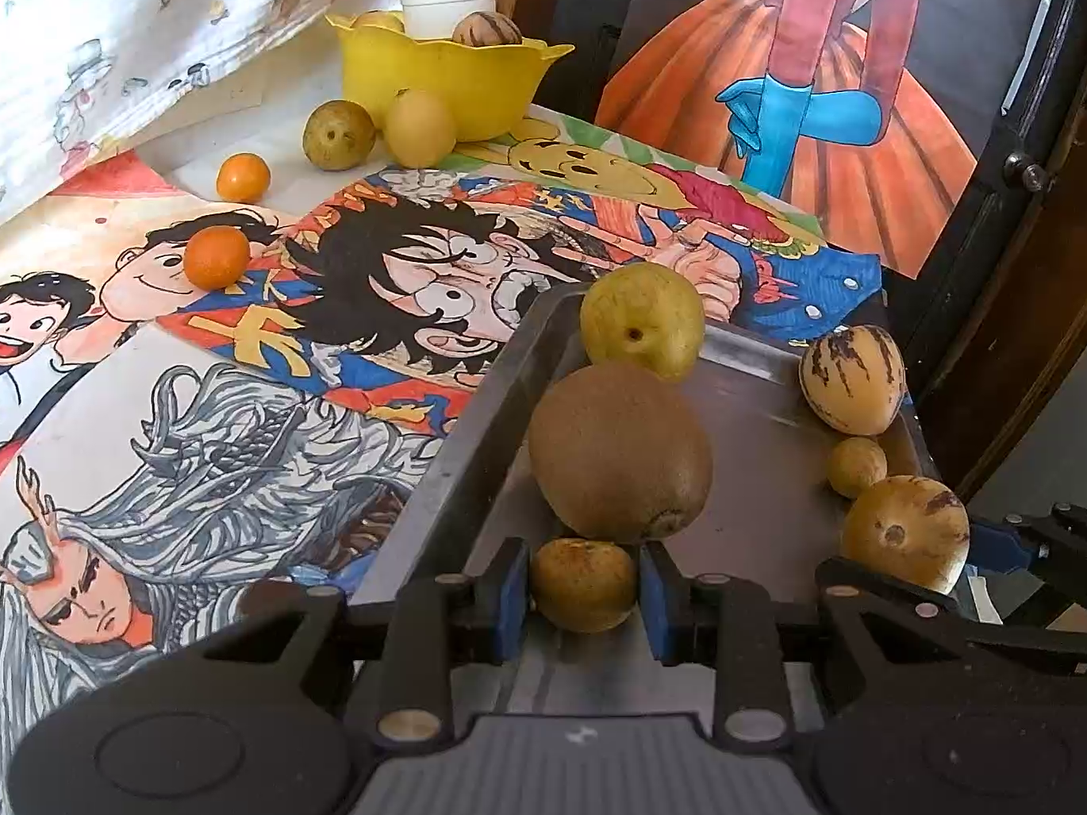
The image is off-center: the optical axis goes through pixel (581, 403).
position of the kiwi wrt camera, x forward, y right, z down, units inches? (6.4, 0.4, 0.4)
